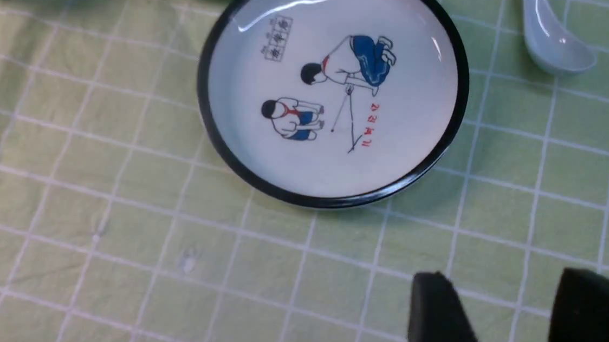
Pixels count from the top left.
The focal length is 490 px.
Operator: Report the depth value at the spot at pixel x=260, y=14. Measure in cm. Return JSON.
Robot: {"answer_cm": 37.9}
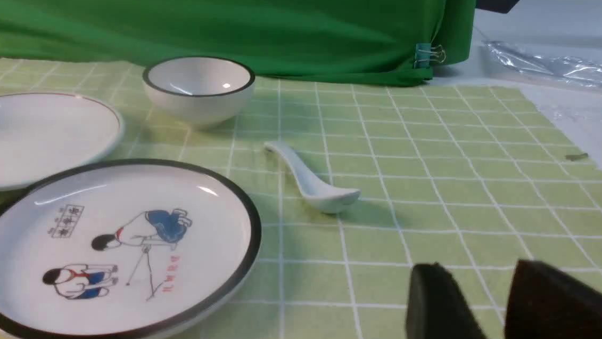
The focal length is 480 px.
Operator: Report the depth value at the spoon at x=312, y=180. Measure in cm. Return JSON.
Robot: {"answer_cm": 41.4}
